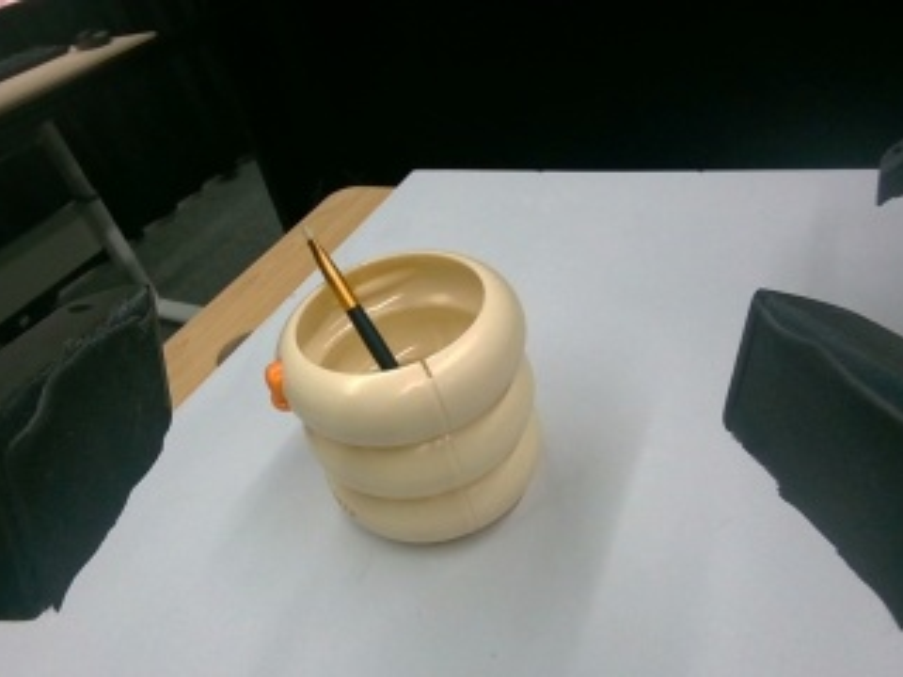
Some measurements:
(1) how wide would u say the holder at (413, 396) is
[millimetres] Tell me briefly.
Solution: roughly 111 mm
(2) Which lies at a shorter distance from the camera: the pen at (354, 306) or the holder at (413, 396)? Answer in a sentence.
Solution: The holder sits closer.
